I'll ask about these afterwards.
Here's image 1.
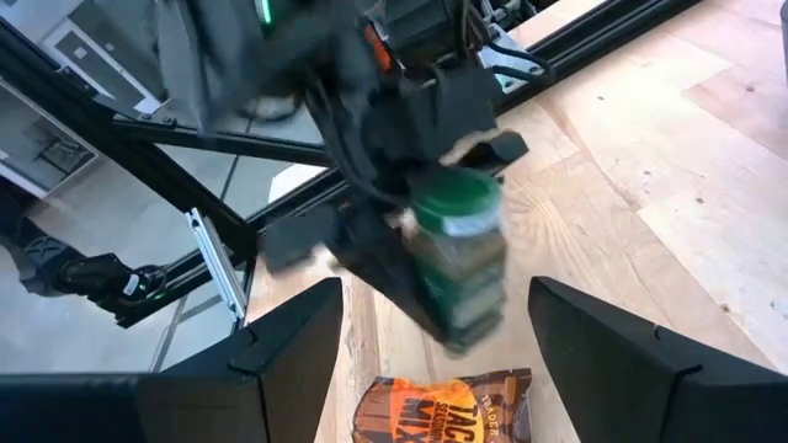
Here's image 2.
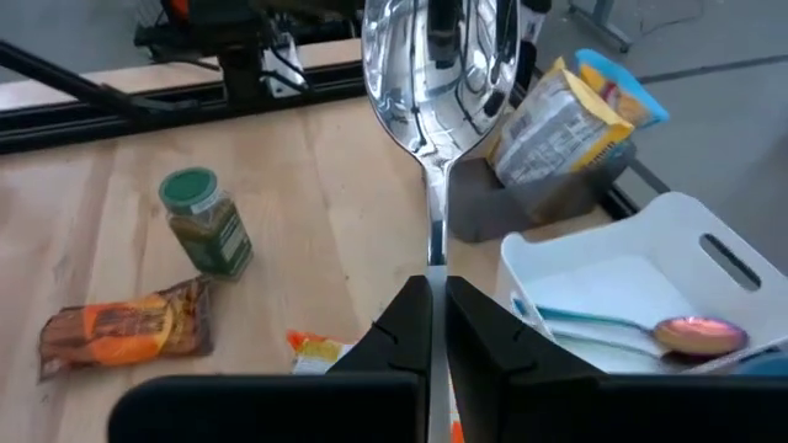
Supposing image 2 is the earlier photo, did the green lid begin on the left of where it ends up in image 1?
yes
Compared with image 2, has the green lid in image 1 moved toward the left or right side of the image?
right
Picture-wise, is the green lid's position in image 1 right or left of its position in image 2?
right
